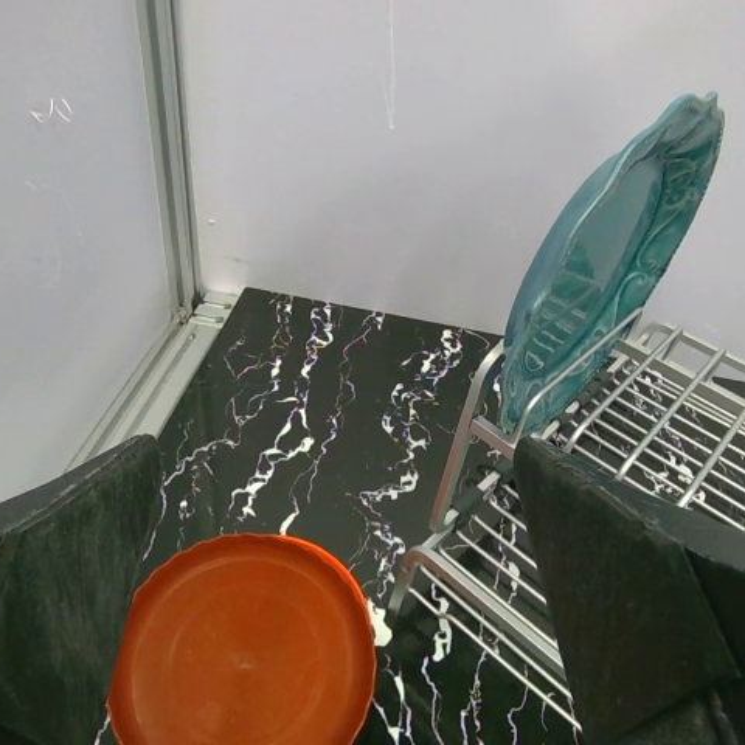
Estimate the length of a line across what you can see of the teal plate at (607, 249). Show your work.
True size ~ 17.9 cm
Edge pixels: (502, 419), (702, 98)
Apparent size = sqrt((702 - 502)**2 + (419 - 98)**2) = 378 px
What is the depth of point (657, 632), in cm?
8.3
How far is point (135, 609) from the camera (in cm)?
41.8
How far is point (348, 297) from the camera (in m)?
0.771
